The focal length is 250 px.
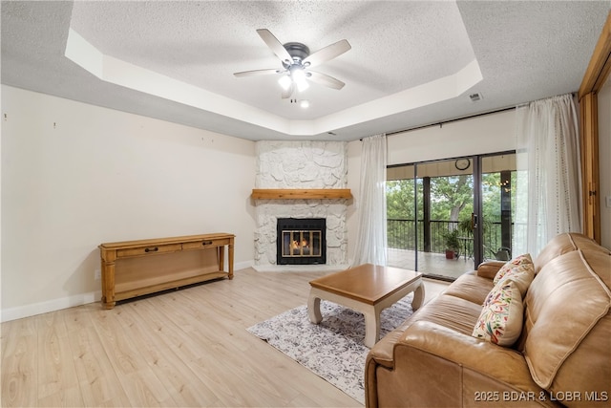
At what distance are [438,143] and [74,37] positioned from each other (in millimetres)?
4509

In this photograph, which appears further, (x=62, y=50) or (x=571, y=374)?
(x=62, y=50)

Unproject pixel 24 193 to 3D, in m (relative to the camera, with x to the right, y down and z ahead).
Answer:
(-3.07, -0.11, 2.76)

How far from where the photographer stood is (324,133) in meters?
4.45

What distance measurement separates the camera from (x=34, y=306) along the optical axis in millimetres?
2799

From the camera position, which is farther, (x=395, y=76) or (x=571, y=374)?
(x=395, y=76)

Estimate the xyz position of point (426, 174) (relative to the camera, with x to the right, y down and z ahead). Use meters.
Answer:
(2.05, -0.50, 4.28)

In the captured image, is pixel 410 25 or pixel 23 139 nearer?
pixel 410 25

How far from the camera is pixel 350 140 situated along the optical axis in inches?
199

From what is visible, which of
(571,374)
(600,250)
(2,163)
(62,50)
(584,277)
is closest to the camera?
(571,374)

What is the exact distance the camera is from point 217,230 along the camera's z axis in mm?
4441

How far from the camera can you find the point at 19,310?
8.90ft

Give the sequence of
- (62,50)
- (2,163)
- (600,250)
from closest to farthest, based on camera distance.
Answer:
(600,250) → (62,50) → (2,163)

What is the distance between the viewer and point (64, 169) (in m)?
3.00

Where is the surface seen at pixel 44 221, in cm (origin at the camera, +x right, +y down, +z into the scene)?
(-298, 20, 288)

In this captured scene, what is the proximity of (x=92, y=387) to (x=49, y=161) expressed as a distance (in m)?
2.58

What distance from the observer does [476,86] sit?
8.89 feet

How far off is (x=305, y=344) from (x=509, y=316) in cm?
158

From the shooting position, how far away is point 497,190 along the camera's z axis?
3.54 m

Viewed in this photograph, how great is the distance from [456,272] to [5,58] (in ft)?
19.9

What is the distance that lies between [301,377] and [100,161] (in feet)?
11.4

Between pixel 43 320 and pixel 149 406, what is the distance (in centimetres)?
211

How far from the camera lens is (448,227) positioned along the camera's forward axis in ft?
14.6
